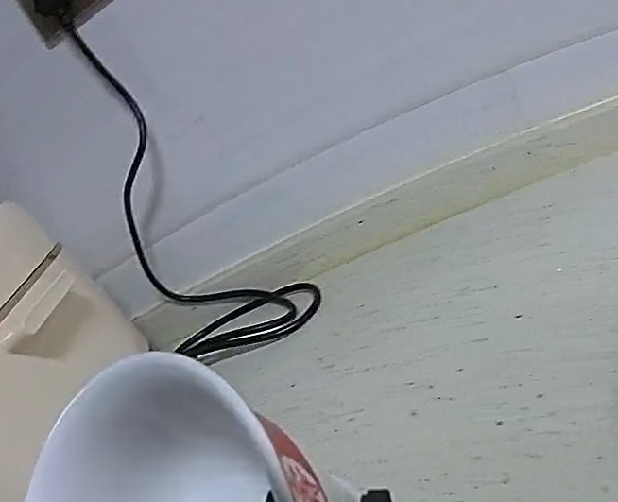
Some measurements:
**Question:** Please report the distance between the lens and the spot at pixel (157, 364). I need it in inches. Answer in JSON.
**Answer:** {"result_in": 5.0}

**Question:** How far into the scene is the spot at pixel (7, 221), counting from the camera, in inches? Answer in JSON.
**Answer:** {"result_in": 14.7}

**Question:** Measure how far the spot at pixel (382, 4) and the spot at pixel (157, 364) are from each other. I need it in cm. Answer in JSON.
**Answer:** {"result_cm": 36.8}

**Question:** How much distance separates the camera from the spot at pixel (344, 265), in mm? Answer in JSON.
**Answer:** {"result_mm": 496}

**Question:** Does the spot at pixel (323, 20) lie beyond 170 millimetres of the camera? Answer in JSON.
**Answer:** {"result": true}

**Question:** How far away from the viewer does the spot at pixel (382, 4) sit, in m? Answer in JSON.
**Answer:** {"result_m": 0.411}

